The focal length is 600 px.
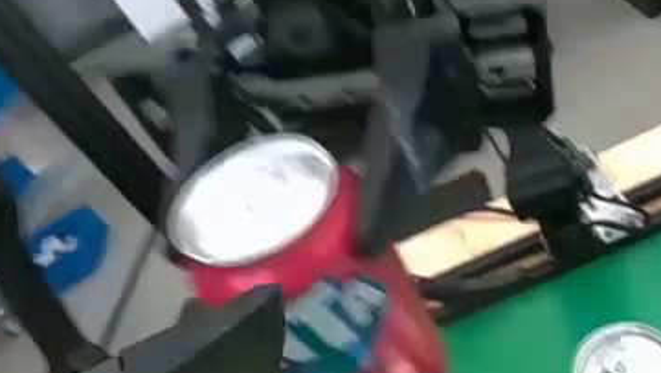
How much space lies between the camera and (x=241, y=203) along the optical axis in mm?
198

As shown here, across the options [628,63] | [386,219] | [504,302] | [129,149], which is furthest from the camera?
[628,63]

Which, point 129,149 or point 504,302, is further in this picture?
point 504,302

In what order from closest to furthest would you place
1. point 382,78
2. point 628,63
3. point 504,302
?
point 382,78 < point 504,302 < point 628,63

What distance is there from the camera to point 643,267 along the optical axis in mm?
611

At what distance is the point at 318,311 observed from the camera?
7.12 inches

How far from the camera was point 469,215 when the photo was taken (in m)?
0.833

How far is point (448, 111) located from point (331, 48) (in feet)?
0.184

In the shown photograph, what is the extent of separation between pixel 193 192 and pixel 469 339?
53.8 centimetres

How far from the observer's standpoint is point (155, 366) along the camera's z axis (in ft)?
0.244

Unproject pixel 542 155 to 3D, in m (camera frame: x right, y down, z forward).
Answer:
(0.228, -0.034, 0.610)

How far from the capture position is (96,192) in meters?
4.369

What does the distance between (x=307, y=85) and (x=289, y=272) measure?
3.90 inches

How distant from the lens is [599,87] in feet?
7.725

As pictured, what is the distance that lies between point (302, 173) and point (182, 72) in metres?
0.078

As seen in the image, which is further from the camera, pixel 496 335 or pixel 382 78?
pixel 496 335

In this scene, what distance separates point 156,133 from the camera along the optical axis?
27.4 centimetres

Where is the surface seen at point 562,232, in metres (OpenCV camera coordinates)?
(0.270, 0.053, 0.652)

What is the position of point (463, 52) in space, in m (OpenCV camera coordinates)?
(0.046, -0.046, 0.201)

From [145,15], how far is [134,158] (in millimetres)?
5041

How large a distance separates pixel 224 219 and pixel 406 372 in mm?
83

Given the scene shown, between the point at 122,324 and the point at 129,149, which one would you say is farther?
the point at 122,324

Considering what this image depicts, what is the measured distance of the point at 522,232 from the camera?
0.744m
